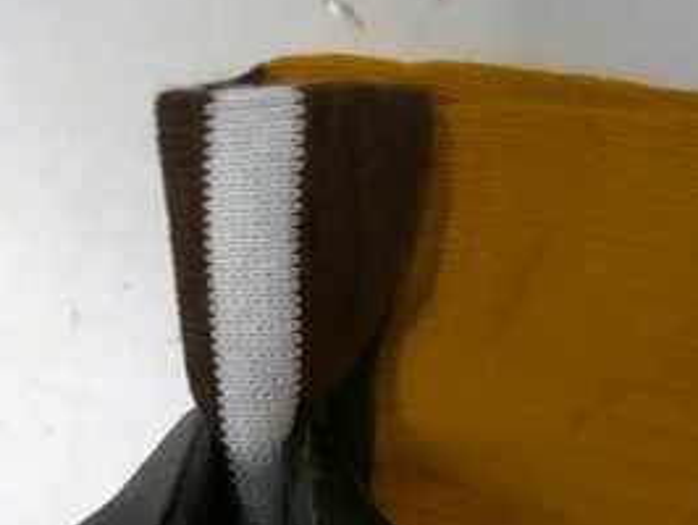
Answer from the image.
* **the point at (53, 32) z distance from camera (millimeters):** 166
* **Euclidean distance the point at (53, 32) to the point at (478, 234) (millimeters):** 78
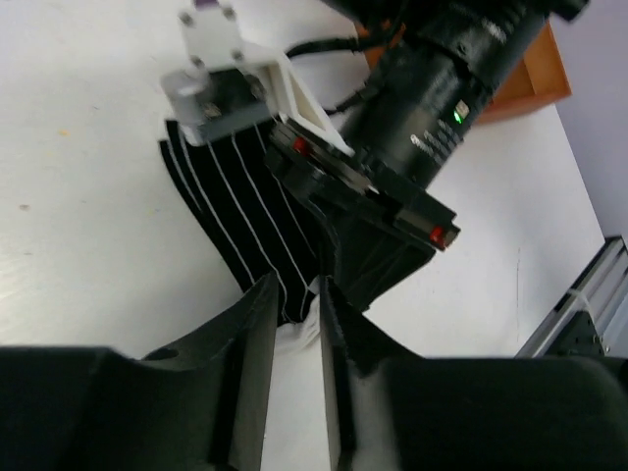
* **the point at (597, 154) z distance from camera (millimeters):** 542
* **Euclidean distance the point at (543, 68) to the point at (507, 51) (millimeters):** 347
